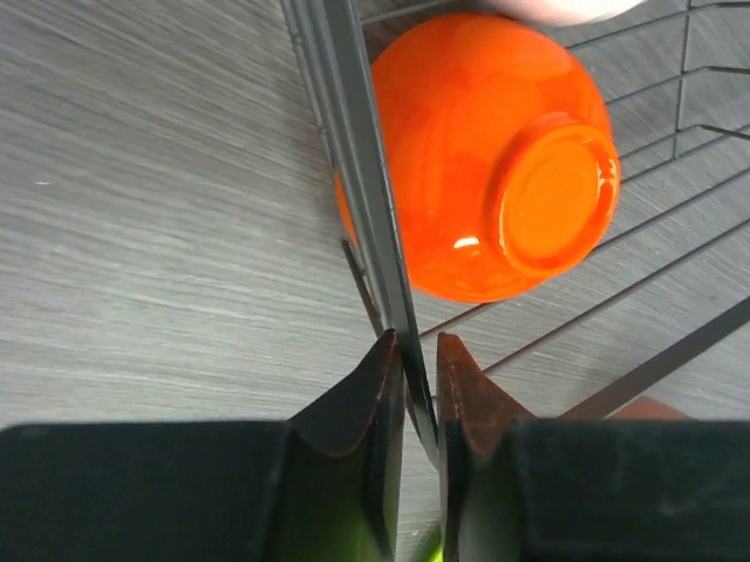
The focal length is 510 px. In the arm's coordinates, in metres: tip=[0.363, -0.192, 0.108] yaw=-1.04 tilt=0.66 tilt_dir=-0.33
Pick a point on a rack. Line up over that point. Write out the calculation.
Rack: at (352, 131)
Going straight down, the gripper lands at: (311, 245)
Error right in the image ≈ -0.023 m, after correcting for the viewing angle (in raw pixels, the point is right of the landing spot)
Error up in the image ≈ 0.066 m
Image right, in the arm's axes = (cos(yaw), sin(yaw)) = (cos(-1.04), sin(-1.04)) = (0.506, -0.862)
Image up, in the arm's axes = (-sin(yaw), cos(yaw)) = (0.862, 0.506)
Move = error right × image right + error up × image up = -0.023 × (0.506, -0.862) + 0.066 × (0.862, 0.506) = (0.045, 0.053) m
Target = tip + move = (0.363, -0.192) + (0.045, 0.053) = (0.408, -0.139) m
Length of the move = √(0.045² + 0.053²) = 0.070 m
Lined up before moving (within 0.02 m)? 0.070 ≥ 0.02, so no
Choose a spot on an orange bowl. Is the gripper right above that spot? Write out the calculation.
Orange bowl: at (500, 152)
Going straight down, the gripper lands at: (311, 245)
Error right in the image ≈ 0.037 m
Error up in the image ≈ 0.050 m
Image right, in the arm's axes = (cos(yaw), sin(yaw)) = (cos(-1.04), sin(-1.04)) = (0.506, -0.862)
Image up, in the arm's axes = (-sin(yaw), cos(yaw)) = (0.862, 0.506)
Move = error right × image right + error up × image up = 0.037 × (0.506, -0.862) + 0.050 × (0.862, 0.506) = (0.062, -0.007) m
Target = tip + move = (0.363, -0.192) + (0.062, -0.007) = (0.425, -0.199) m
Length of the move = √(0.062² + (-0.007)²) = 0.062 m
Lined up (within 0.02 m)? 0.062 ≥ 0.02, so no
